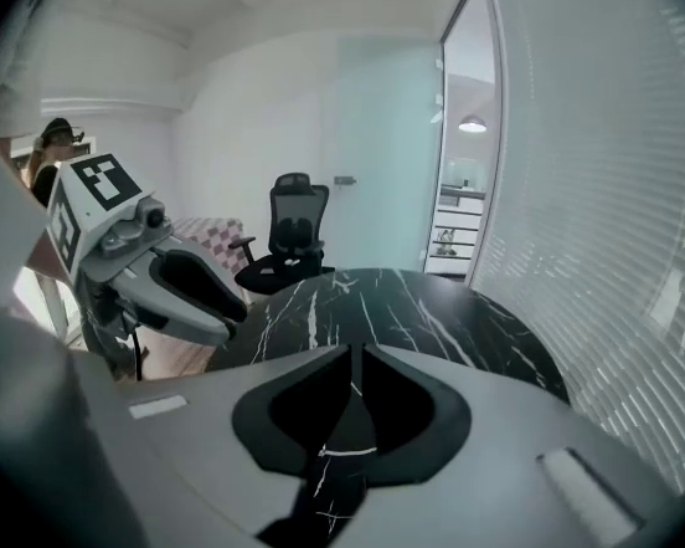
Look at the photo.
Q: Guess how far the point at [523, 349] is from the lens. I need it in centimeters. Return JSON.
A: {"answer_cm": 32}
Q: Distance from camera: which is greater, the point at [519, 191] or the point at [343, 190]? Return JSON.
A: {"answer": "point at [343, 190]"}
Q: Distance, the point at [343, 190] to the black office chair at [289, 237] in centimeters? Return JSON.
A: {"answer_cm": 63}
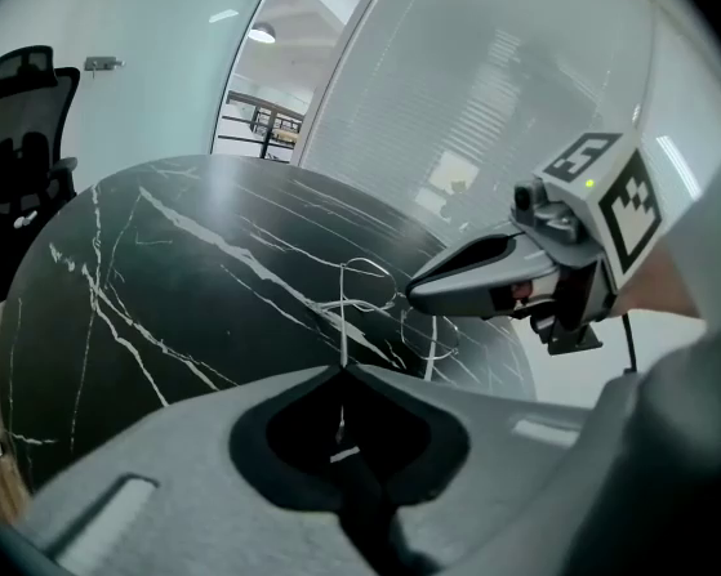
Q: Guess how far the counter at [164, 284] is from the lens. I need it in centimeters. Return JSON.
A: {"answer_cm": 11}
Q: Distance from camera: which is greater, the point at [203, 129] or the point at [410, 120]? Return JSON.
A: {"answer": "point at [203, 129]"}
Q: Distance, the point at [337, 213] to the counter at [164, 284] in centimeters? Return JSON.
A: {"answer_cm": 31}
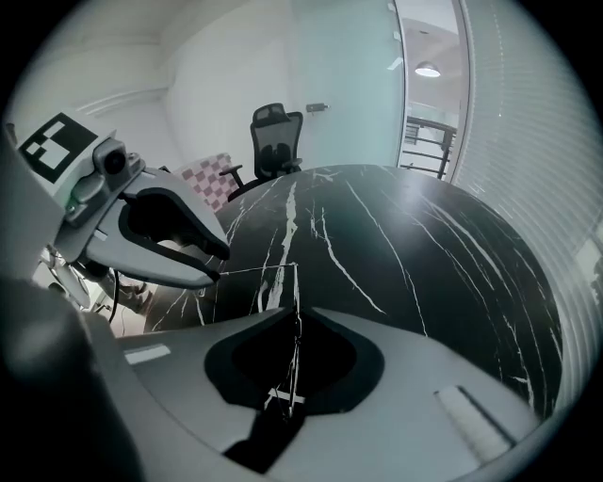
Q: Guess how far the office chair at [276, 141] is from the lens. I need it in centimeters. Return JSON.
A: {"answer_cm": 113}
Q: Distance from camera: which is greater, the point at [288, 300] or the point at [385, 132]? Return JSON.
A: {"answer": "point at [385, 132]"}
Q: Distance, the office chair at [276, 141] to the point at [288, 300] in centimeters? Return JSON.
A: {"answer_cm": 137}
